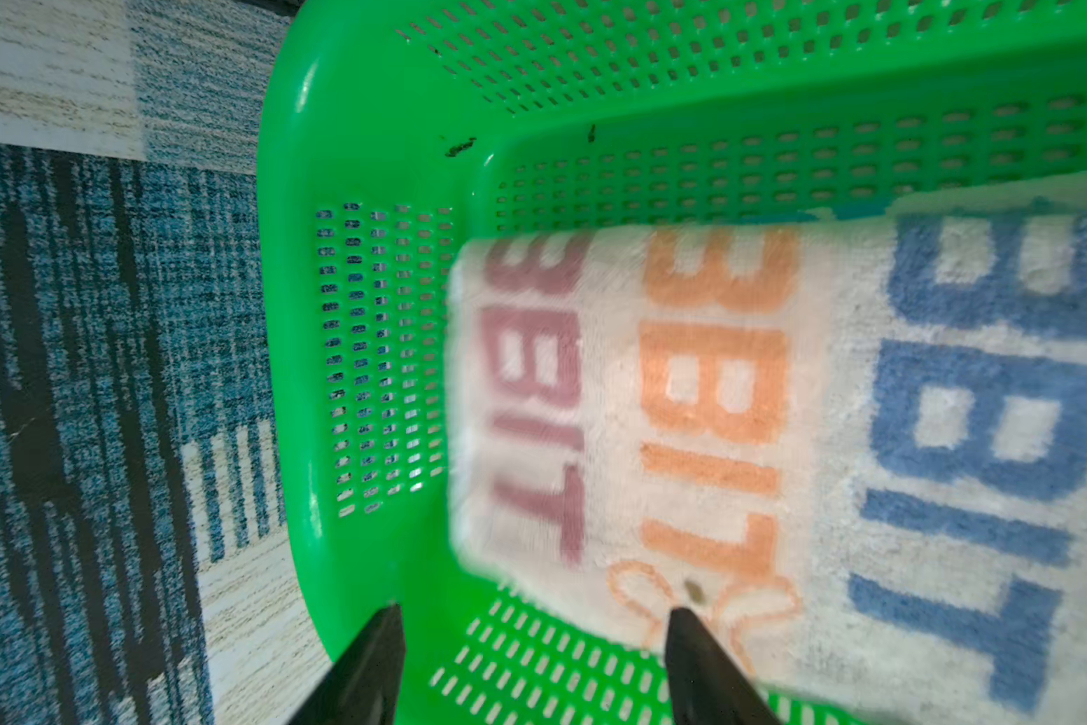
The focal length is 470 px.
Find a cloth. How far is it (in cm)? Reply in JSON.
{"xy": [876, 438], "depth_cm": 12.6}
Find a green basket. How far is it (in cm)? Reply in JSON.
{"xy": [535, 70], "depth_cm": 17.6}
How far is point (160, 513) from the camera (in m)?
0.249
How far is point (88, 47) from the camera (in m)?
0.219
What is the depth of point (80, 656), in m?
0.224
